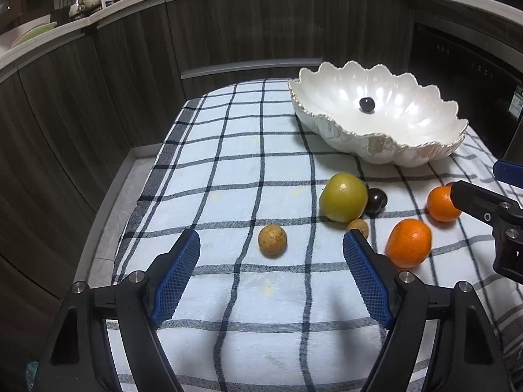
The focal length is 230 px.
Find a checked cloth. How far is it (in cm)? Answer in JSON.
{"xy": [219, 150], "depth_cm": 30.4}
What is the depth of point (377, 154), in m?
0.22
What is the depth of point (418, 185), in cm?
24.1
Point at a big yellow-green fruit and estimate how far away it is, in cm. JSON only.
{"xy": [344, 197], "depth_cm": 18.9}
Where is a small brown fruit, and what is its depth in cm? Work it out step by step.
Position in the image: (272, 240)
Opposite edges: (258, 241), (287, 241)
Size in the image = 287 - 258 = 29 px
Physical size ≈ 2.5 cm
Depth = focal length × physical size / size in the image = 230 × 2.5 / 29 = 19.8 cm
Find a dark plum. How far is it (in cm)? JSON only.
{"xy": [377, 200], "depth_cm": 20.6}
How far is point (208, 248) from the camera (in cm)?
19.6
